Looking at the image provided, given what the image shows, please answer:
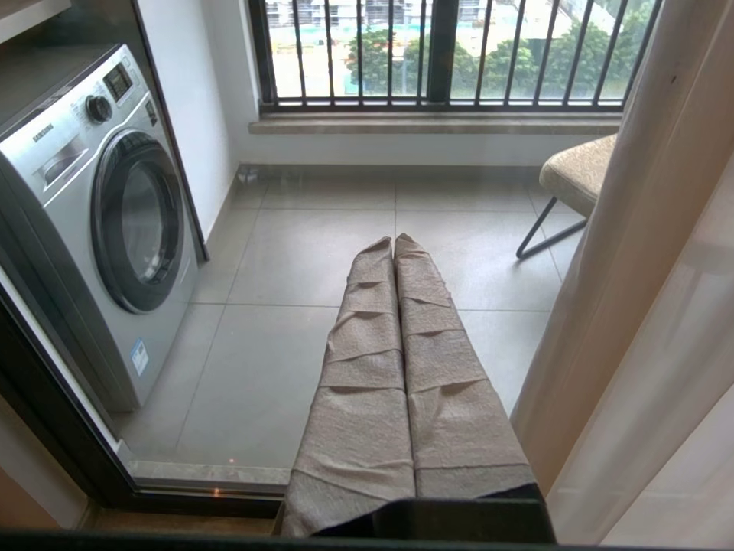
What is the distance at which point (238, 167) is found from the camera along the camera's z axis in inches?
80.55

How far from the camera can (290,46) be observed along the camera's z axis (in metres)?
1.853

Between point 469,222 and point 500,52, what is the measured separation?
62.1 centimetres

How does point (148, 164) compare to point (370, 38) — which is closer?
point (148, 164)

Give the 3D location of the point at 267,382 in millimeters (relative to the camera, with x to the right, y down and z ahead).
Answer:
(-276, 303, 1389)

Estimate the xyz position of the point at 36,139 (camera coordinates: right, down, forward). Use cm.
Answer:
(-60.1, -24.7, 89.4)

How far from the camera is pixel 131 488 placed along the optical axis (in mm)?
1084

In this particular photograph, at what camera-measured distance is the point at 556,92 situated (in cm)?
189.2

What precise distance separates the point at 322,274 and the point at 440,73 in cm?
89.3

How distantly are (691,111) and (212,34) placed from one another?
1744mm

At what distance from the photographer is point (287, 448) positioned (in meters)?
1.255

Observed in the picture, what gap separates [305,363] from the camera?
143.1 centimetres

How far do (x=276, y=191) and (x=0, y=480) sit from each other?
1317 millimetres

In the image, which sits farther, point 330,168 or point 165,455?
point 330,168

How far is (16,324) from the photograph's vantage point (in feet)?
2.454

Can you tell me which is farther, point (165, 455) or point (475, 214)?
point (475, 214)

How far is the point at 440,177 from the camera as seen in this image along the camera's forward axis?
6.563 ft

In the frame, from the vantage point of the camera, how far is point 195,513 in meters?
1.110

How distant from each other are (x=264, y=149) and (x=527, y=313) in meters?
1.182

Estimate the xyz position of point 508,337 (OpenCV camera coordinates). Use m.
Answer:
(0.422, 0.186, 1.481)

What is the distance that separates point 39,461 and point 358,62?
1.602 metres
